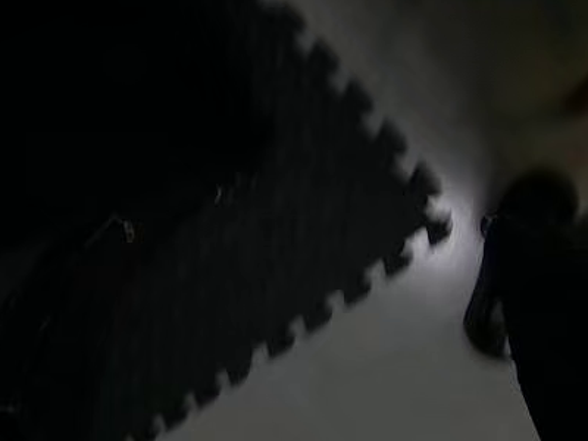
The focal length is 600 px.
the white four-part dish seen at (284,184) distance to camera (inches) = Can't see any white four-part dish.
the surface at (183,281) depth (from camera) (inches) = 27
the surface at (456,193) depth (inches) = 24
lens-to-dark foam mat seen at (291,246) distance (inches) = 26
